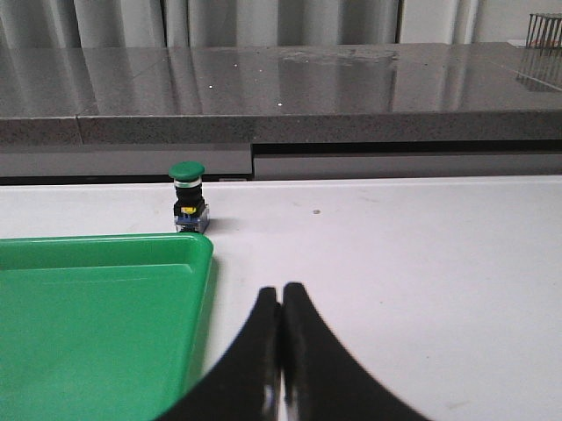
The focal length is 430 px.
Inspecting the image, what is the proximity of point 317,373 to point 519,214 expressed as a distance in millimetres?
526

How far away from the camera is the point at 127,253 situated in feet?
1.42

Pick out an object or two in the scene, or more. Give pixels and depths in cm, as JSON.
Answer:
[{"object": "green tray", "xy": [106, 263], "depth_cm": 43.3}]

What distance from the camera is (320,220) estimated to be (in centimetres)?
51.1

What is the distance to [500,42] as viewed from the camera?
1.10 m

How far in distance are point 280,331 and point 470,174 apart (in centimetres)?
59.8

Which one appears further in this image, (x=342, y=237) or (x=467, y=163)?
(x=467, y=163)

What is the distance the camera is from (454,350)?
33.3 centimetres

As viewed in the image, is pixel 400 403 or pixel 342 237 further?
pixel 342 237

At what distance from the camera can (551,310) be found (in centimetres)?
37.0

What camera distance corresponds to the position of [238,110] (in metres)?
0.58

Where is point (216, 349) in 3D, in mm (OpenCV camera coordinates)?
(-48, 115, 336)

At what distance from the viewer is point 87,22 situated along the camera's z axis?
1109mm

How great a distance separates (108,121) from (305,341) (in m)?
0.55

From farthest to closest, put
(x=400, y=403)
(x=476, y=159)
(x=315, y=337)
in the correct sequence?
(x=476, y=159) → (x=315, y=337) → (x=400, y=403)

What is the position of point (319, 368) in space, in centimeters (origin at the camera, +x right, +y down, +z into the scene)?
(0.7, 2.9, 7.4)

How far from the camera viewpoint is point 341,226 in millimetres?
498

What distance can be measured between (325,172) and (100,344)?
1.237 ft
